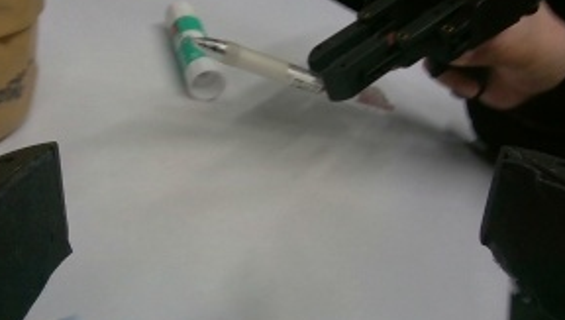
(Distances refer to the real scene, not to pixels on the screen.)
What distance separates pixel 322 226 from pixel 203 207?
0.226ft

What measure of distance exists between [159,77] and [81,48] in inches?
2.16

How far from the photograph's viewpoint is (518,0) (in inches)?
9.30

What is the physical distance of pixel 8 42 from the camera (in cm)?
15.3

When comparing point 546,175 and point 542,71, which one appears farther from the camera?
point 542,71

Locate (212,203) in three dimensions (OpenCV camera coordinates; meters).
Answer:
(-0.036, 0.022, 0.217)

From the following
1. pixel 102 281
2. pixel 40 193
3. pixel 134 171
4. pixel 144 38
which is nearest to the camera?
pixel 40 193

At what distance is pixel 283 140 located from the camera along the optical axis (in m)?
0.29

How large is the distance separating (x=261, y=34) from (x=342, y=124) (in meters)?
0.13

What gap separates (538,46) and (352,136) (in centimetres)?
12.8

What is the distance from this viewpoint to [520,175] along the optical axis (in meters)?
0.08

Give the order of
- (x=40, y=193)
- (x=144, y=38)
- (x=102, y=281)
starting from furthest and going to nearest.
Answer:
(x=144, y=38), (x=102, y=281), (x=40, y=193)

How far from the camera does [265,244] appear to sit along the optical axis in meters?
0.21

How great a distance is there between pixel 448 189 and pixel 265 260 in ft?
0.59

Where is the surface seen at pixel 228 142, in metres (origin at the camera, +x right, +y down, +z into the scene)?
(-0.034, -0.011, 0.260)

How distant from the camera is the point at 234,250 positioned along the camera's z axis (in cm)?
20.1

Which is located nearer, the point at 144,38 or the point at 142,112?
the point at 142,112

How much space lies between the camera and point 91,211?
0.18 meters

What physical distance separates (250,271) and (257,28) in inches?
10.89

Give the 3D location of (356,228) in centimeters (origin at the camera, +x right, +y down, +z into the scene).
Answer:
(4.1, 3.9, 25.2)

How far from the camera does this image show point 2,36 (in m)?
0.15

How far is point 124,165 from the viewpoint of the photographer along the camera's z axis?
0.21 metres
